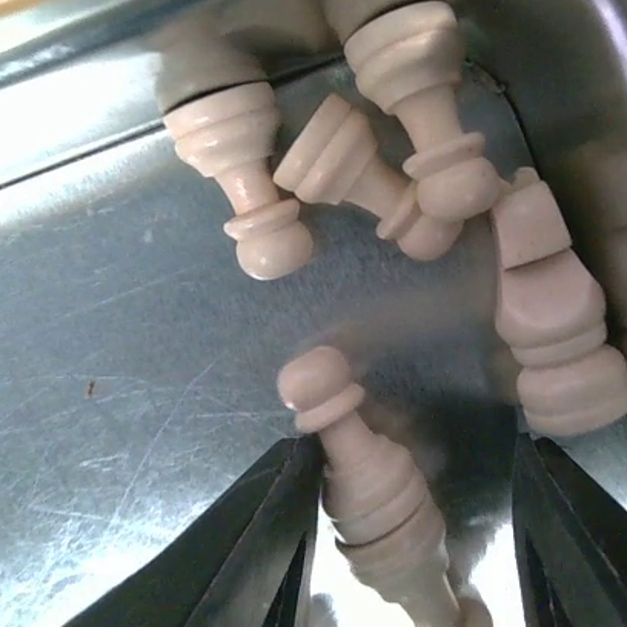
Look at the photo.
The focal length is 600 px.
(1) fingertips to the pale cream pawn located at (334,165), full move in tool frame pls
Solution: left: 11 millimetres, up: 48 millimetres and forward: 9 millimetres
